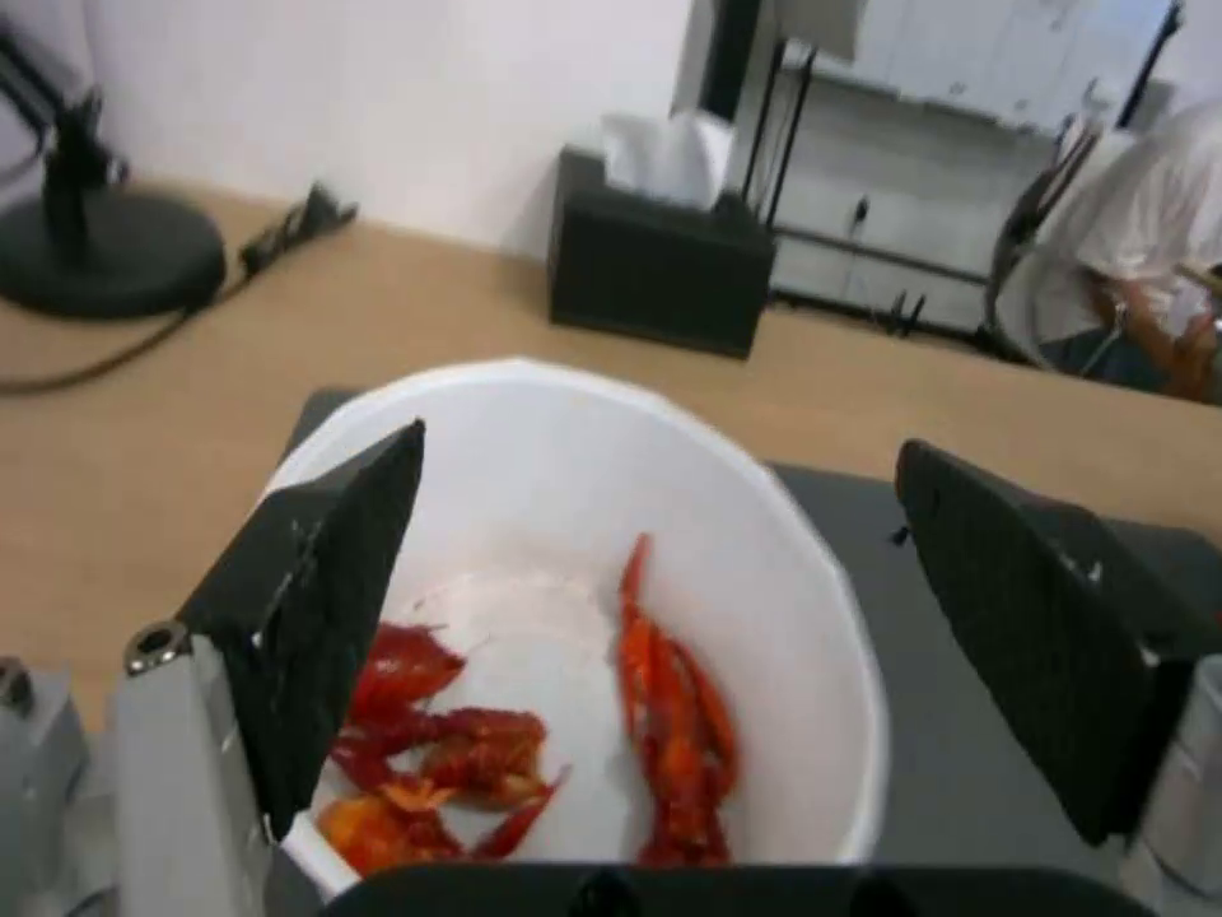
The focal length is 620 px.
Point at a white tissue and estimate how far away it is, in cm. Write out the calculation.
Pixel: (672, 161)
Opposite edges: (603, 144), (729, 165)
Size in pixels = sqrt((729 - 603)^2 + (165 - 144)^2) = 128 px
Actual size ≈ 11.7 cm
Depth = focal length * actual size / size in pixels = 620 * 11.7 / 128 = 56.7 cm
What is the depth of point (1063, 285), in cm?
181.3
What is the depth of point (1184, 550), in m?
0.559
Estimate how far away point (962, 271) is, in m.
3.195
